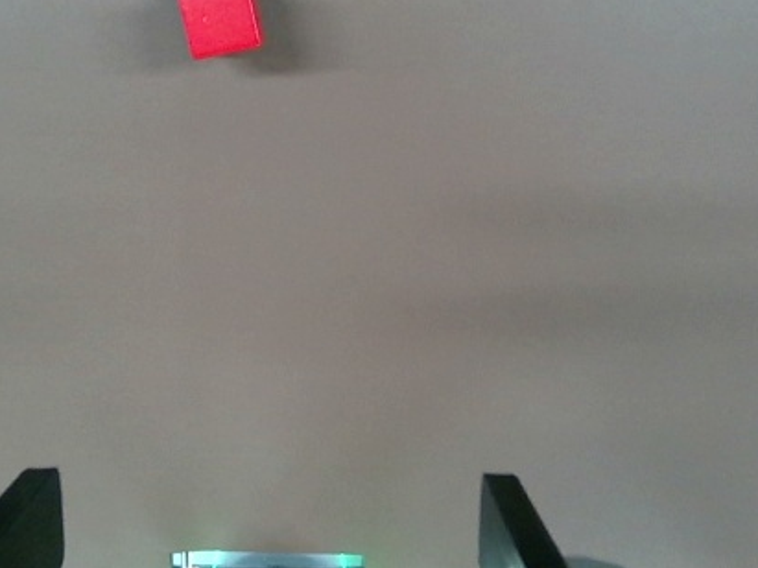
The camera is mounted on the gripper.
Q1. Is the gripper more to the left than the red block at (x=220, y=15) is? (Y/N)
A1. N.

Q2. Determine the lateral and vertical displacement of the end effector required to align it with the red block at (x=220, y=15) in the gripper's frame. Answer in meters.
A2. 0.06 meters to the left / 0.17 meters up.

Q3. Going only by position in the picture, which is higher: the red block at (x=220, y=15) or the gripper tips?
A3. The red block at (x=220, y=15).

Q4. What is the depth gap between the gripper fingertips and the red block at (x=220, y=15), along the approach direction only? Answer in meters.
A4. 0.36 meters.

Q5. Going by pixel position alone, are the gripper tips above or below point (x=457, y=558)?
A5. Above.

